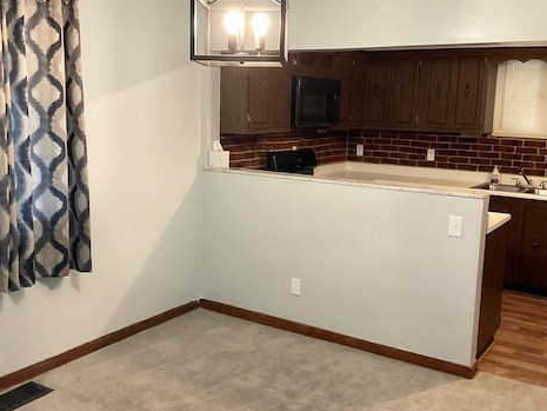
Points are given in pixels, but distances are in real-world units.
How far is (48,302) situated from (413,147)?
13.3 feet

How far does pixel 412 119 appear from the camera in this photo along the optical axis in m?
5.99

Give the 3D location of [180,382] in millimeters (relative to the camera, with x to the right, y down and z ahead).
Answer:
(-535, 1014, 3495)

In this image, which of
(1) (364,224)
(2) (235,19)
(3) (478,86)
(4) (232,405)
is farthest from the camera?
(3) (478,86)

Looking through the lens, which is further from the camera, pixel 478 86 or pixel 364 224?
pixel 478 86

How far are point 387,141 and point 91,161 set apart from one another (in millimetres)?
3625

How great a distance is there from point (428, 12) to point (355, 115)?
2418mm

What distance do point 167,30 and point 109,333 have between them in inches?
81.7

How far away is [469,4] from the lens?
11.6 feet

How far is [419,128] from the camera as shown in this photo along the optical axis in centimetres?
597

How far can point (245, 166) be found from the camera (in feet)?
16.5

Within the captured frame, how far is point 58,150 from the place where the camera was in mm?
3322

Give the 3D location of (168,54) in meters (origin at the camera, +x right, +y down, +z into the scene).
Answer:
(-0.72, -1.03, 4.16)

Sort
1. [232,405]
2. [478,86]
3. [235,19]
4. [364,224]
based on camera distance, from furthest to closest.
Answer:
[478,86] → [364,224] → [232,405] → [235,19]

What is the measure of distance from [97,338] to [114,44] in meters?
1.87

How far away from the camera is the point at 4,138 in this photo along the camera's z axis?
3019 mm

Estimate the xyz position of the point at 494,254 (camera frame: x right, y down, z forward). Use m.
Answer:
(1.40, 0.31, 3.91)

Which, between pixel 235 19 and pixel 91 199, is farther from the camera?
pixel 91 199

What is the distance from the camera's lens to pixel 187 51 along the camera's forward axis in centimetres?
429

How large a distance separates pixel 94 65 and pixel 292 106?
184cm

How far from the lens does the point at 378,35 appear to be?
3.88m

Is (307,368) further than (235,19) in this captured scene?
Yes

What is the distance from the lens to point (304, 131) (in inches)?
226
